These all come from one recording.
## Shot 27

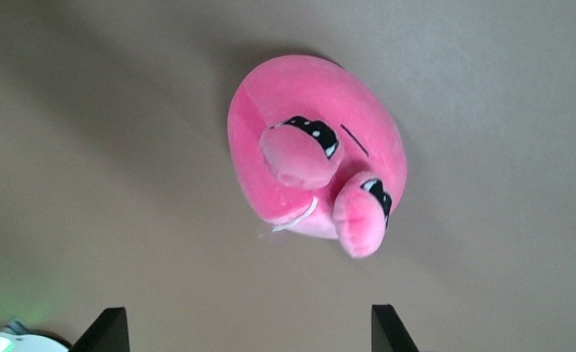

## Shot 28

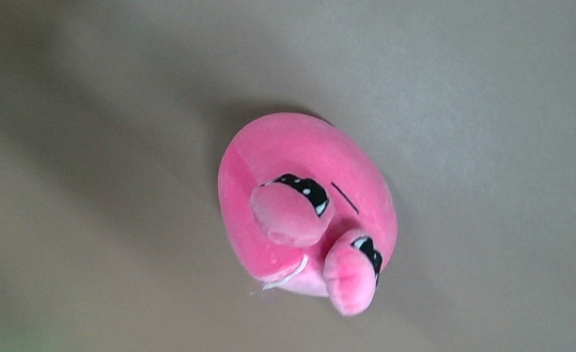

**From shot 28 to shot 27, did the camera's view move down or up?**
Down

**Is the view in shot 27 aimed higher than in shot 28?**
No

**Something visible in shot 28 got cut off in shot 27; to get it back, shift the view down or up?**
Up

